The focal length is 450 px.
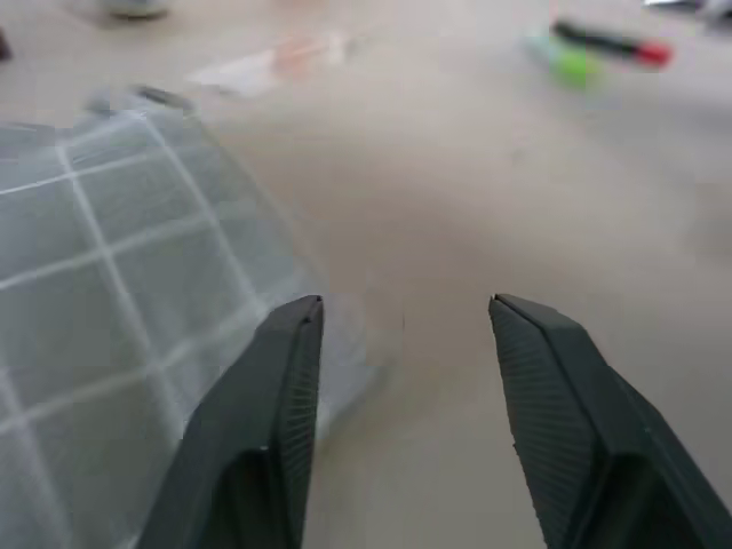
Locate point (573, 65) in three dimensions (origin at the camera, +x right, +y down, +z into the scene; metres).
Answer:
(0.187, -0.192, 0.404)

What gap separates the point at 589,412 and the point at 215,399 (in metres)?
0.05

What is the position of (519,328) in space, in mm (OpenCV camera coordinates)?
(29, 10, 86)

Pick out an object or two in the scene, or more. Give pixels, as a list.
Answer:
- pouch [103, 287]

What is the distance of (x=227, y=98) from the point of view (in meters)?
0.29

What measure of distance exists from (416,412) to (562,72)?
1.245 feet

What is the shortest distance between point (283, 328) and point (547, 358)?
4.4 centimetres

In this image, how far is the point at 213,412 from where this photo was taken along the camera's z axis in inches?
2.49

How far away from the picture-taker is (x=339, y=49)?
0.38 m

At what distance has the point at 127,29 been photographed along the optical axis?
373 mm

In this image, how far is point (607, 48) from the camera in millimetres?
451

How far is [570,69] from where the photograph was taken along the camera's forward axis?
397 millimetres

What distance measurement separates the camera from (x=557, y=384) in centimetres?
6.8

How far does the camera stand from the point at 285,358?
7.1cm
